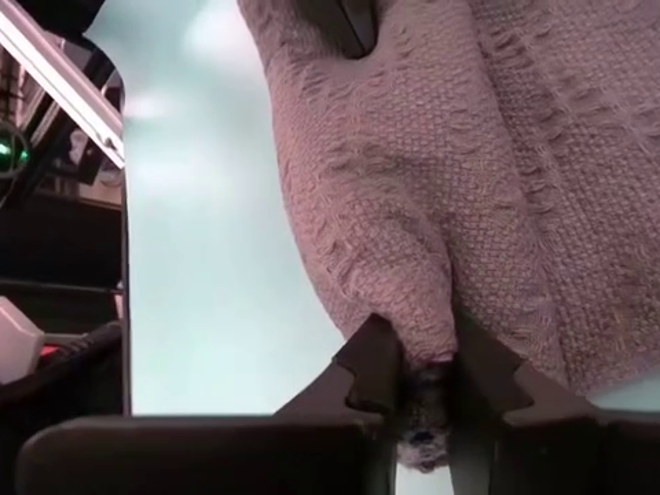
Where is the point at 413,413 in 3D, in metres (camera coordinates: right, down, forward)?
(0.016, 0.032, 0.083)

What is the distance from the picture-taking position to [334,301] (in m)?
0.10

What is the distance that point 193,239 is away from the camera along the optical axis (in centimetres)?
26.0

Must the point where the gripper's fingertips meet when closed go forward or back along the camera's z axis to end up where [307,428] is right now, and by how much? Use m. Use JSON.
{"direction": "back", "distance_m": 0.073}

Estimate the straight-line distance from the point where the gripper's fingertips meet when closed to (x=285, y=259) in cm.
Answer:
10.5

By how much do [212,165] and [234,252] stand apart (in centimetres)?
6.1

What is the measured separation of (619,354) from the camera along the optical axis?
10.5 cm

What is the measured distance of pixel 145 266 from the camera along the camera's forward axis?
293 mm

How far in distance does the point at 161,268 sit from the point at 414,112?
21.2 cm

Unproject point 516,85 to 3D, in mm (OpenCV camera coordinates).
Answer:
(59, -51, 134)

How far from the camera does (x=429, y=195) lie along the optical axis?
0.351ft

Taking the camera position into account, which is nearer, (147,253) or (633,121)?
(633,121)

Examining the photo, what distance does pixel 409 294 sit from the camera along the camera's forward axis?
0.09 m

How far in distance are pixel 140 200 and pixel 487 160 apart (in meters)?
0.27

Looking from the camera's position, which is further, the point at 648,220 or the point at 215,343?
the point at 215,343

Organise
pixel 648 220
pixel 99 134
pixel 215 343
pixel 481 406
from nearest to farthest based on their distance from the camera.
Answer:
pixel 481 406, pixel 648 220, pixel 215 343, pixel 99 134

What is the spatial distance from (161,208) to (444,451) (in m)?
0.25

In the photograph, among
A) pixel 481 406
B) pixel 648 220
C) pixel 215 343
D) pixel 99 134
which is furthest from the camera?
pixel 99 134

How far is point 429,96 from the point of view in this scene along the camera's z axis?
11.6 cm

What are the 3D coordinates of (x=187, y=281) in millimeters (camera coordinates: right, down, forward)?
(-79, 19, 256)

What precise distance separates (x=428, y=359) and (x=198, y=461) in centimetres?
5.5

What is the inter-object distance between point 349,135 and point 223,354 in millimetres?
146

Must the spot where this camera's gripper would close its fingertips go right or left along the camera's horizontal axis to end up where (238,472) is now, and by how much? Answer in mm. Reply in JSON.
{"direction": "left", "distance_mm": 27}

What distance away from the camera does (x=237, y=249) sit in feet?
0.76

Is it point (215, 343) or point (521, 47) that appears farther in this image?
point (215, 343)

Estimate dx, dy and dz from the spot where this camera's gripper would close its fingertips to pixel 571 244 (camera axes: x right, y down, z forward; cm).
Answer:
(4.6, -2.0, 0.7)

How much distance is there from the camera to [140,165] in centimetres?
32.6
